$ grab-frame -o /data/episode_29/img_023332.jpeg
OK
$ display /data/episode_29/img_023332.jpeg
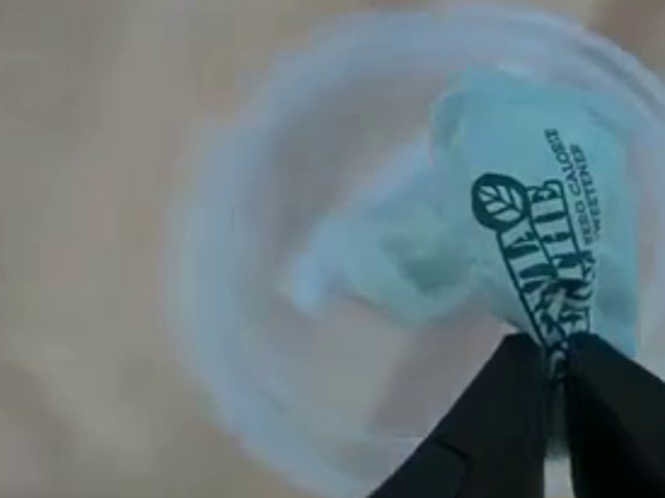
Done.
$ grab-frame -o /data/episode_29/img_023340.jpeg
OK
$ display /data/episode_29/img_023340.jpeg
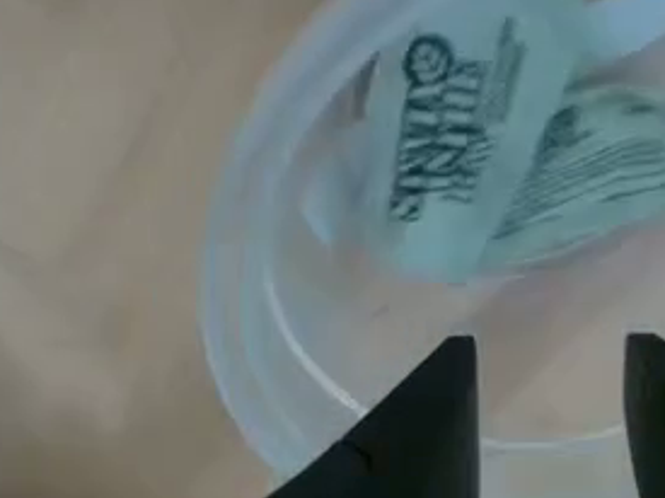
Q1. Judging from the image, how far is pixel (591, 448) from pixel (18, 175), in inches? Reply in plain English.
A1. Roughly 6 inches.

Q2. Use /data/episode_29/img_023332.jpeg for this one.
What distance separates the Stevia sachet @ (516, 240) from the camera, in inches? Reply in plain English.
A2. Around 4 inches.

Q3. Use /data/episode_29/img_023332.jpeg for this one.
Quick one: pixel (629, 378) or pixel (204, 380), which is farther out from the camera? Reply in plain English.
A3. Probably pixel (204, 380).

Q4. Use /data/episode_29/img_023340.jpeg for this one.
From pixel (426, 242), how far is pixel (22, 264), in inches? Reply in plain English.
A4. Around 3 inches, point to point.

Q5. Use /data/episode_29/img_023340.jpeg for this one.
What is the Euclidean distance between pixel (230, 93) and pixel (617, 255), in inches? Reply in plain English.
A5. About 3 inches apart.

